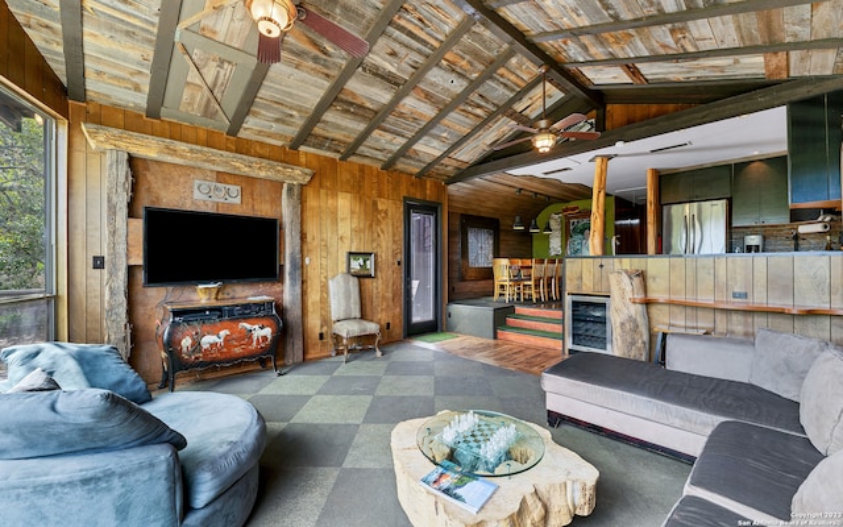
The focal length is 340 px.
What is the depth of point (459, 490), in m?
1.444
